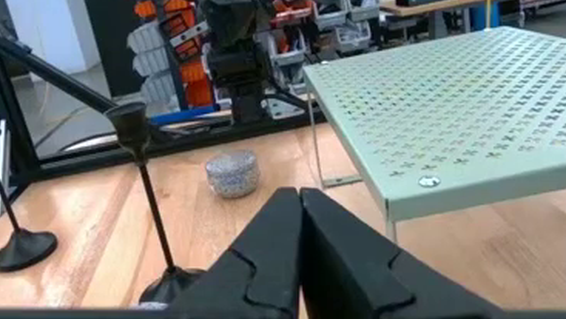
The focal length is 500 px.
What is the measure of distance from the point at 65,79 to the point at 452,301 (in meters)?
0.749

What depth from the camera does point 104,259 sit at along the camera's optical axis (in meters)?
0.501

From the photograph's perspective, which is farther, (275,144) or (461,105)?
(275,144)

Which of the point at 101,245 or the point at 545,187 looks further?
the point at 101,245

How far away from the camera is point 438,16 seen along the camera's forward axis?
2552 mm

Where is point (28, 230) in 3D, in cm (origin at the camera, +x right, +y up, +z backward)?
(-31.6, -8.8, -60.2)

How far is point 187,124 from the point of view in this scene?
82.8 cm

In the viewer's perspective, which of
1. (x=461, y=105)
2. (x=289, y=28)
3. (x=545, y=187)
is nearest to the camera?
(x=545, y=187)

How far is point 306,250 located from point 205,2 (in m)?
0.490

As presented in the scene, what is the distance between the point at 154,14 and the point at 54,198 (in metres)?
2.173

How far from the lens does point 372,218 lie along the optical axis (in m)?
0.486

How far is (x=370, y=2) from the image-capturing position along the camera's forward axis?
2274 mm

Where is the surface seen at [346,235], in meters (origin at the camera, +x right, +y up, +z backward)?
(0.010, -0.012, -0.082)

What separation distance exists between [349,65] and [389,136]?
0.204 meters

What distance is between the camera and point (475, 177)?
0.233 metres

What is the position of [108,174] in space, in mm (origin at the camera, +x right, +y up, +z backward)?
(-261, -23, -730)

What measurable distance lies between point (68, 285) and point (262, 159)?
29.7 centimetres

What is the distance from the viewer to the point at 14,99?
70.5 centimetres

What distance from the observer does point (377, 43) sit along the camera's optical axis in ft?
7.871

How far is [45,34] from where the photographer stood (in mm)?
4269

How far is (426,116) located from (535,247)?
6.48 inches

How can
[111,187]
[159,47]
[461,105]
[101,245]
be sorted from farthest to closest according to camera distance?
[159,47] → [111,187] → [101,245] → [461,105]

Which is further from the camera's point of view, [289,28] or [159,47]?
[159,47]
